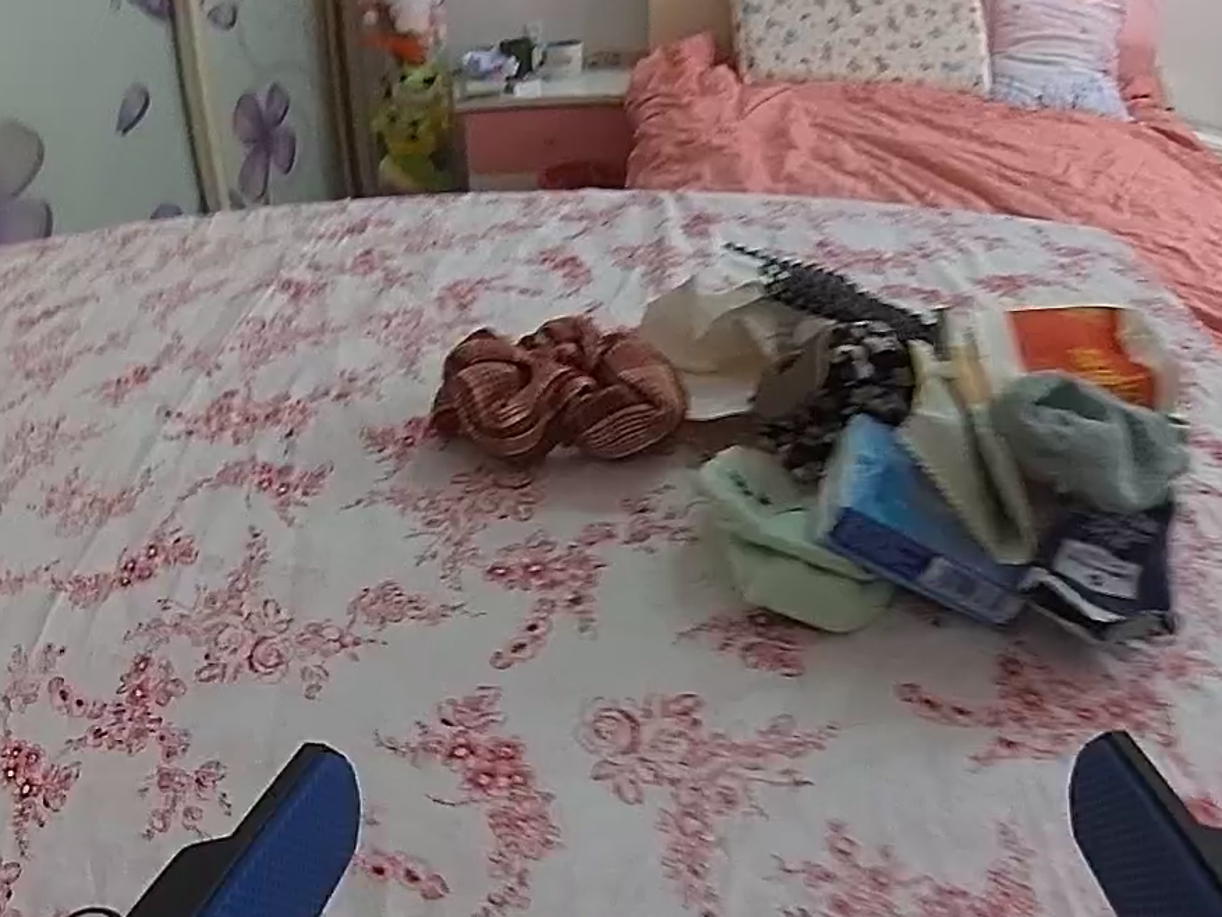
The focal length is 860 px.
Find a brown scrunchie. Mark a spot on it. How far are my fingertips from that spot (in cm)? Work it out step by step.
Where the fingertips would meet: at (714, 728), depth ≈ 13.1 cm
Brown scrunchie: at (560, 404), depth ≈ 31.8 cm
Ahead = object depth - fingertip depth = 31.8 - 13.1 = 18.7 cm
Right of the fingertips ≈ -5.8 cm
Down from the fingertips ≈ -7.2 cm
Total distance = sqrt(ahead^2 + right^2 + down^2) = sqrt(18.7^2 + (-5.8)^2 + (-7.2)^2) = 20.9 cm
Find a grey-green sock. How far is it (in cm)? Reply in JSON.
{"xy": [1091, 428], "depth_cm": 25.1}
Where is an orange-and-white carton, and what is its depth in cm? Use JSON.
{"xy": [1091, 344], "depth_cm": 33.4}
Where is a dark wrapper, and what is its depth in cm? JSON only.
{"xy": [1104, 566], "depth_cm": 26.6}
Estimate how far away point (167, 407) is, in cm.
35.5
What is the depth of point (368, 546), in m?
0.291
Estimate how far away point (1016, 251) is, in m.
0.535
